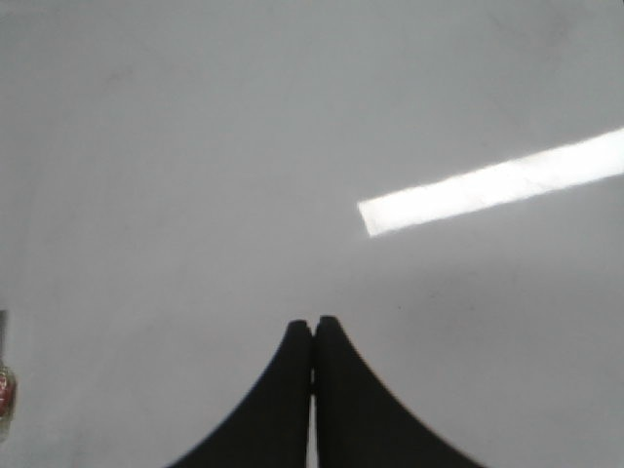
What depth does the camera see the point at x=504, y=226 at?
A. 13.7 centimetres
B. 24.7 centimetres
B

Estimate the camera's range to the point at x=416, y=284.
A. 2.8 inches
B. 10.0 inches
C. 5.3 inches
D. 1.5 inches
B

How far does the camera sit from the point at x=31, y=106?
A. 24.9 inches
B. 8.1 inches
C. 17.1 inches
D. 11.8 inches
C

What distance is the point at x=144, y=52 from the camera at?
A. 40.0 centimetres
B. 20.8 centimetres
A

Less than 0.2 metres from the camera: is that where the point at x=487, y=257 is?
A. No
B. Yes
A

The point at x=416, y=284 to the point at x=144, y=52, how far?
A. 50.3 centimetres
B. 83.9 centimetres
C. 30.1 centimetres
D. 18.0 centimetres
C

